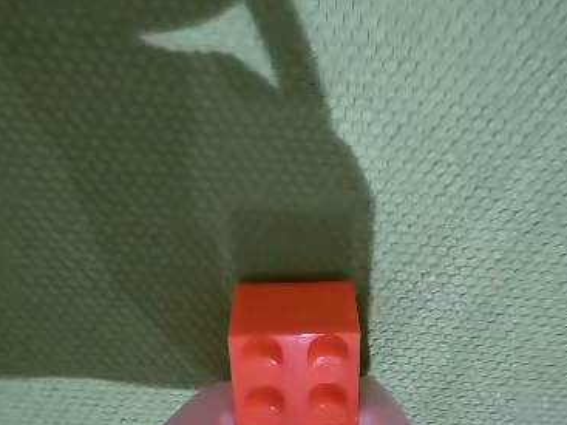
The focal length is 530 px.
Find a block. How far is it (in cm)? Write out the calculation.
Position in the image: (292, 331)
Opposite edges: (233, 397), (357, 394)
Apparent span = sqrt((357 - 233)**2 + (397 - 394)**2) = 124 px
Physical span ~ 1.6 cm
Distance from the camera = focal length * physical span / apparent span = 530 * 1.6 / 124 = 6.8 cm
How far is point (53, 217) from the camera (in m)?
0.068
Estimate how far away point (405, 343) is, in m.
0.078
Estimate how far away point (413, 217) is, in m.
0.069
